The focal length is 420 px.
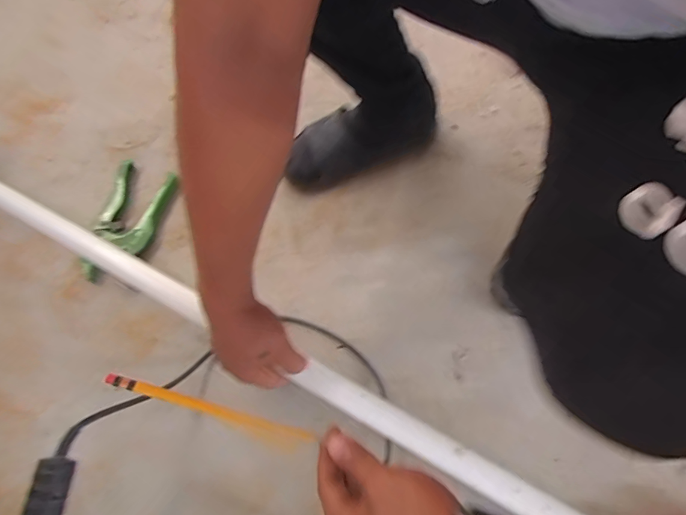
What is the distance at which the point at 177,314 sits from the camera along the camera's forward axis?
57.8 centimetres

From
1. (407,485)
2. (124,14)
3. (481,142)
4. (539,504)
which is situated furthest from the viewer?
(124,14)

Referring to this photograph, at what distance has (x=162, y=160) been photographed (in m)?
0.708

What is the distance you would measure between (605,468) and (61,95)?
1.039 metres

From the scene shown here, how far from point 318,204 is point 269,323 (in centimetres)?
25.9

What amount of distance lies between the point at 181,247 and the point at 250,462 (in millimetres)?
316

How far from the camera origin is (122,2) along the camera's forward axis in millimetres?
935

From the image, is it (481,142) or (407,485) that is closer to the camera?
(407,485)

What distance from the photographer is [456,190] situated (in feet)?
2.108

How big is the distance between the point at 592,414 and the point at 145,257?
56.9 cm

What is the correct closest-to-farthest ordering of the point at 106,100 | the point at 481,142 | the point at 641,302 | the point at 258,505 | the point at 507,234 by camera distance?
the point at 641,302, the point at 258,505, the point at 507,234, the point at 481,142, the point at 106,100

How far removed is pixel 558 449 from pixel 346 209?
41.0 cm

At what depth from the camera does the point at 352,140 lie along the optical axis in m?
0.643

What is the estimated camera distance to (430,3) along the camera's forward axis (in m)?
0.456

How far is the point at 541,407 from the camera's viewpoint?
1.635ft

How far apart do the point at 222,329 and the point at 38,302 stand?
371 millimetres

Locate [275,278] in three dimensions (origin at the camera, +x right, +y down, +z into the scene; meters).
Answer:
(-0.094, 0.029, 0.582)

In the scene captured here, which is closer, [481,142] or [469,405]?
[469,405]

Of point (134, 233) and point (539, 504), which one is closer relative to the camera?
point (539, 504)

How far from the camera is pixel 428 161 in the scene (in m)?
0.679

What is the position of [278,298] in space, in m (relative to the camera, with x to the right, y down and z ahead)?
(-0.087, 0.055, 0.569)

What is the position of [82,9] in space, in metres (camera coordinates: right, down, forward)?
(-0.563, -0.536, 0.912)

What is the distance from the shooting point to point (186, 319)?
574 millimetres
